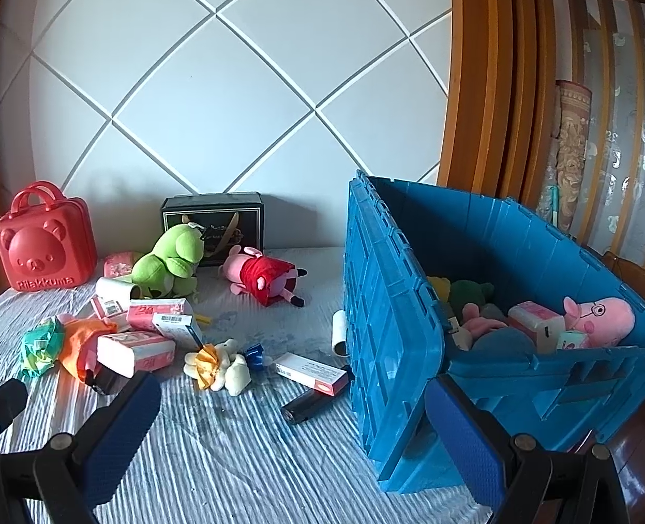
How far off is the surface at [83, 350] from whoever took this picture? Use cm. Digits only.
41.3
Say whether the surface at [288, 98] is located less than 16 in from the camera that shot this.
no
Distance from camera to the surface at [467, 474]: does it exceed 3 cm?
yes
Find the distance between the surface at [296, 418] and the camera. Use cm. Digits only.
43.1
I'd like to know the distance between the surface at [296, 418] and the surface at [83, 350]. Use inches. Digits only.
14.9
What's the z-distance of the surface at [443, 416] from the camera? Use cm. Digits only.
9.6
